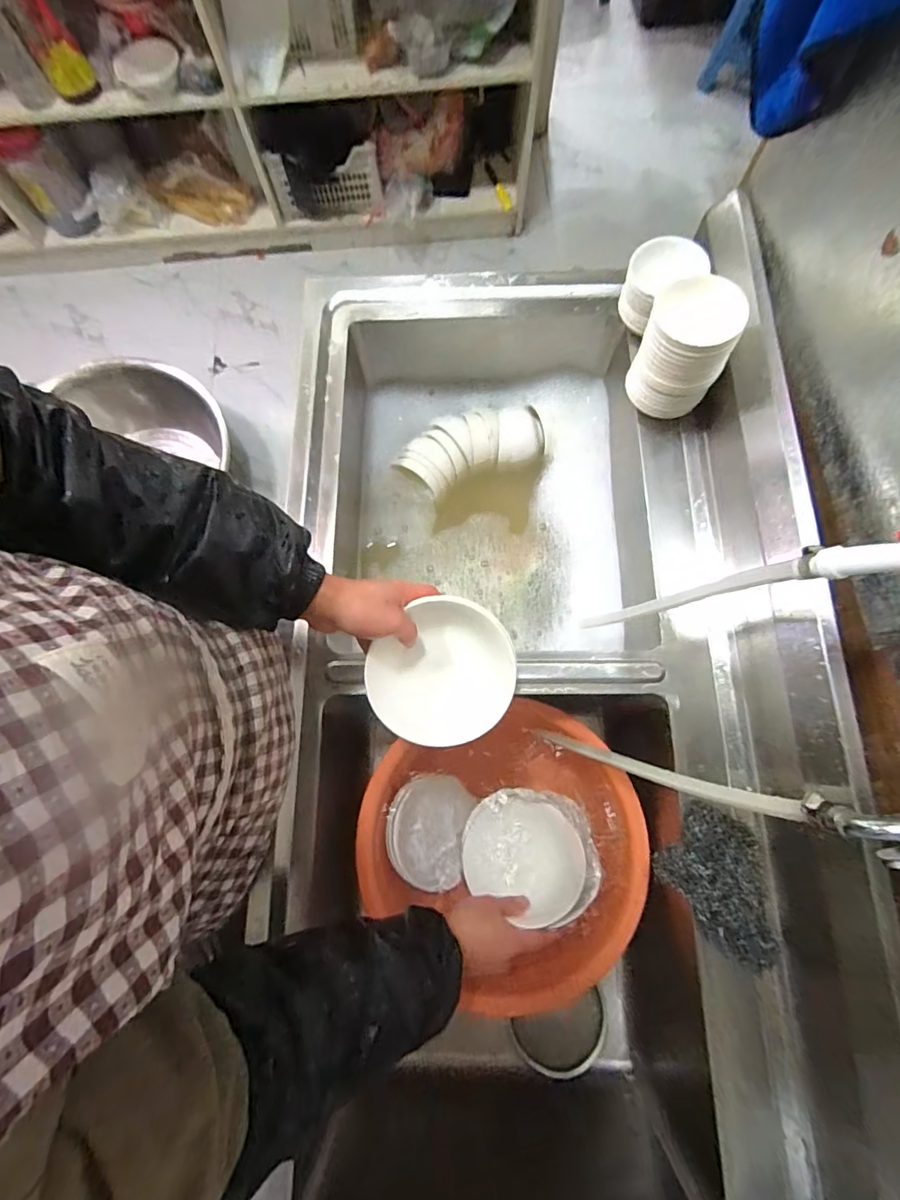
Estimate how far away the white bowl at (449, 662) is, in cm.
51.5
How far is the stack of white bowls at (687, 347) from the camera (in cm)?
58.6
